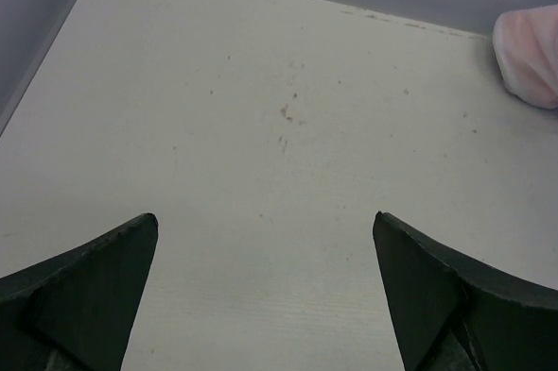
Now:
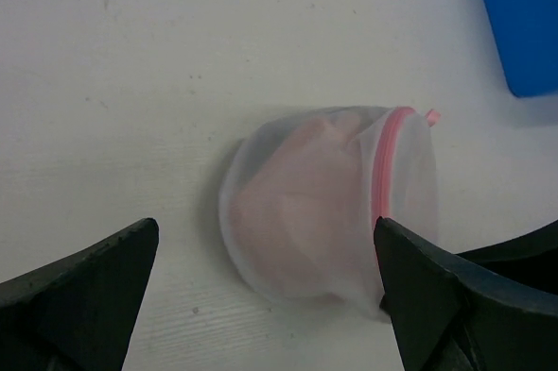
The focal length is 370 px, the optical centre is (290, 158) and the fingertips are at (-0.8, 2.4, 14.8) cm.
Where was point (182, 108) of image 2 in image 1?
[328, 230]
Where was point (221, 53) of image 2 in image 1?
[363, 190]
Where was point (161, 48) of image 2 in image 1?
[317, 183]
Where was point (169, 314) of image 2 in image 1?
out of view
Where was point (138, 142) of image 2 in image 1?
[292, 253]
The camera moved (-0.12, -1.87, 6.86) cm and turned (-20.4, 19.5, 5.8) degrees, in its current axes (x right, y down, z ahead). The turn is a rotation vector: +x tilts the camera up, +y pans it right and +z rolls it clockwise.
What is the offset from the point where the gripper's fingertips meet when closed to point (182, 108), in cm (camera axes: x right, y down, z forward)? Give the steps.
Match in image 1: (328, 230)
Lens distortion: small
Corrected for the turn = (328, 230) rotated by (20.4, -19.5, -5.8) degrees = (200, 98)
Parallax in x = 200 - 182 = 18 px
Pixels from centre = 200 - 290 = -90 px
Depth = (focal length * move right - pixels from centre * move ahead) / parallax = (370 * (-0.12) - (-90) * 6.86) / 18 = (-44.4 - (-617.4)) / 18 = 573 / 18 = 31.8 cm
Right of the camera ≈ -9.4 cm
Down from the camera ≈ -4.4 cm
Offset = (right, down, depth) - fingertips = (-9.4, -4.4, 31.8) - (-0.8, 2.4, 14.8) = (-8.6, -6.8, 17.0) cm
Would the fingertips close on that exact spot? no
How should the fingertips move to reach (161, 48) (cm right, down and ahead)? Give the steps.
Match in image 1: (317, 183)
Lens distortion: small, but the point shifts too little to triangulate reliably
Depth by eye ≈ 32.3 cm
Right of the camera ≈ -11.4 cm
Down from the camera ≈ -9.7 cm
Offset = (right, down, depth) - fingertips = (-11.4, -9.7, 32.3) - (-0.8, 2.4, 14.8) = (-10.6, -12.1, 17.5) cm
Would the fingertips close on that exact spot? no
